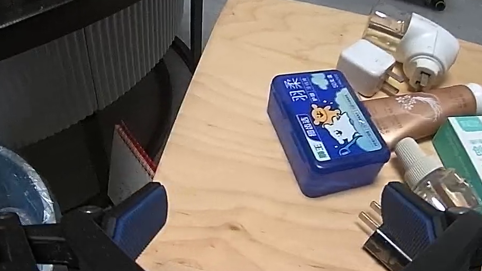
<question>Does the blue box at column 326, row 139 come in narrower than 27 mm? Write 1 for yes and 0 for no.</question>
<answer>0</answer>
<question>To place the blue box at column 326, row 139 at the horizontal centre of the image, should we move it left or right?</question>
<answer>left</answer>
